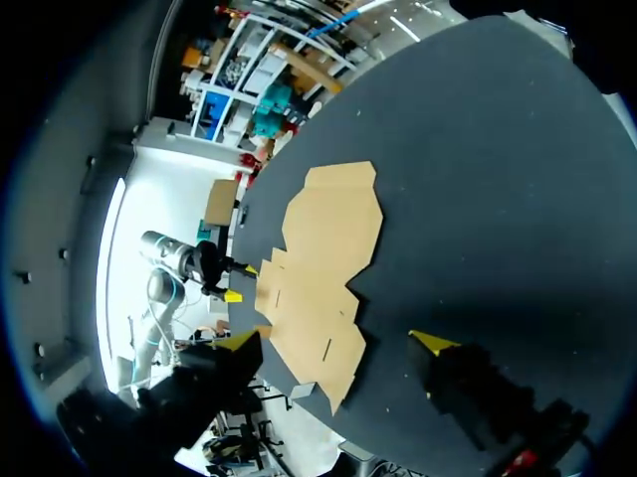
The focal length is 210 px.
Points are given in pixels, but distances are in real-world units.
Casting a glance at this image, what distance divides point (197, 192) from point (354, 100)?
11.438ft

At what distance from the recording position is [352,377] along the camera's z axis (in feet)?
0.815

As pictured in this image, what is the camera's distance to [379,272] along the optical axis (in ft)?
0.807

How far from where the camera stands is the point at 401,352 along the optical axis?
0.204 m

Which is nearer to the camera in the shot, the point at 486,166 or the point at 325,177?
the point at 486,166

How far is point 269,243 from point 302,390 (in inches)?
14.27

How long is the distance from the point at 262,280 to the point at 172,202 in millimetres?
3264

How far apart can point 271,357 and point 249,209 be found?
55.4cm

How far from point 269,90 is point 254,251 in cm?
236.8

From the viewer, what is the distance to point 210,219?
130.3cm

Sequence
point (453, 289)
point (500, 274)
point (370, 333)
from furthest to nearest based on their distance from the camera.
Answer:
1. point (370, 333)
2. point (453, 289)
3. point (500, 274)

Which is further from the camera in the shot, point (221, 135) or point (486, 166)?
point (221, 135)

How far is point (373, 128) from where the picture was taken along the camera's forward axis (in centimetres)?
28.3

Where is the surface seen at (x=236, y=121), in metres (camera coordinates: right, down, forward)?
(-1.402, -1.935, 2.316)

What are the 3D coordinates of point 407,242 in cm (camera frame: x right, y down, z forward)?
(8.2, -1.4, 22.1)

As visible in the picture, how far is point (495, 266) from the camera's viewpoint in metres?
0.144

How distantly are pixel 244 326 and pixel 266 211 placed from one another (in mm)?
391

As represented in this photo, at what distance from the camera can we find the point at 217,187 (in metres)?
1.331

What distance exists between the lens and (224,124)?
100.81 inches

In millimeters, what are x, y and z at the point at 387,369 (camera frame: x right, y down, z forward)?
(64, 134, 213)

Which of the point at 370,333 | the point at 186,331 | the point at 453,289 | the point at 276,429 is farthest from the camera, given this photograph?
the point at 186,331

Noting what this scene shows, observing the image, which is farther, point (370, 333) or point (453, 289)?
point (370, 333)

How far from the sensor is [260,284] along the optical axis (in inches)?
21.02
